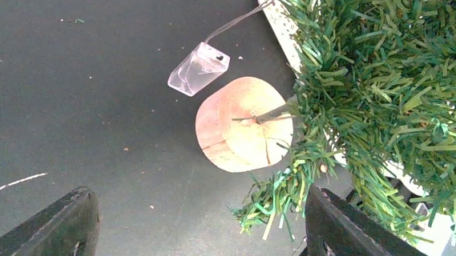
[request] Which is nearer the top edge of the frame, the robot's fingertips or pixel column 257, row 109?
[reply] pixel column 257, row 109
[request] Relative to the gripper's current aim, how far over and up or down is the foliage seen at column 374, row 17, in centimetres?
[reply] right 9.7 cm, then up 3.5 cm
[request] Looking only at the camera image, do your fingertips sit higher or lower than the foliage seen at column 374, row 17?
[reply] lower
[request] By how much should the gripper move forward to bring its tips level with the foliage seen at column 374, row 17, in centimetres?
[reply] 11.0 cm
